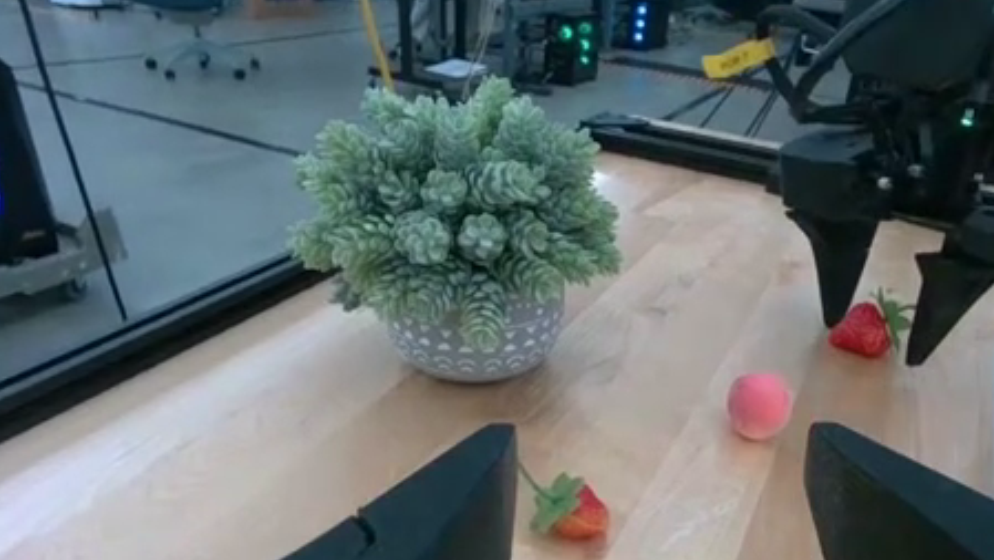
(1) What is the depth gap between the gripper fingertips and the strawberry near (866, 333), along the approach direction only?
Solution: 306 millimetres.
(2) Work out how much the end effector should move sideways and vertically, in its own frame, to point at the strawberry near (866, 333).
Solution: Right: 145 millimetres, then down: 88 millimetres.
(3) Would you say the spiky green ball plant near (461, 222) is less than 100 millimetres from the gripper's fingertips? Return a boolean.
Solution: False
